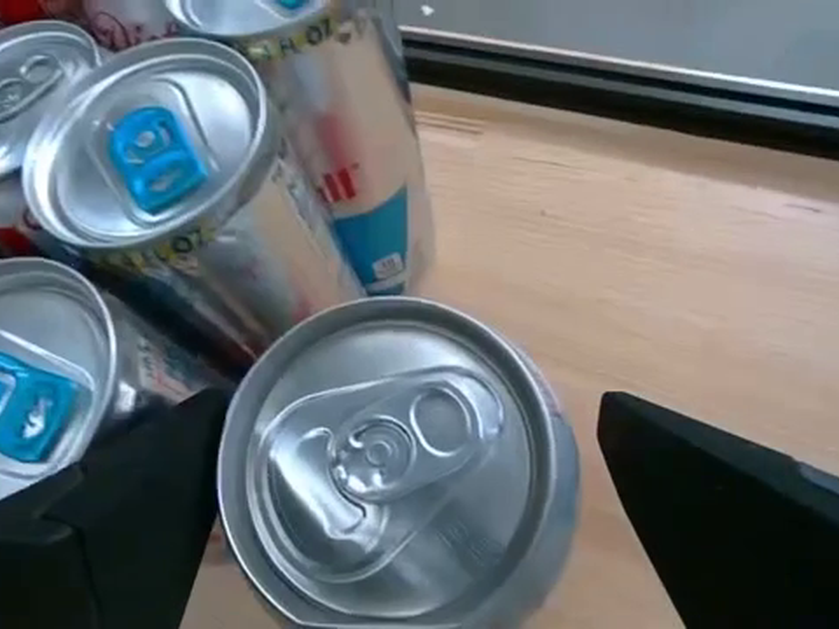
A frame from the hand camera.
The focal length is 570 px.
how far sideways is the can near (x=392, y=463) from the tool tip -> Left: 8 millimeters
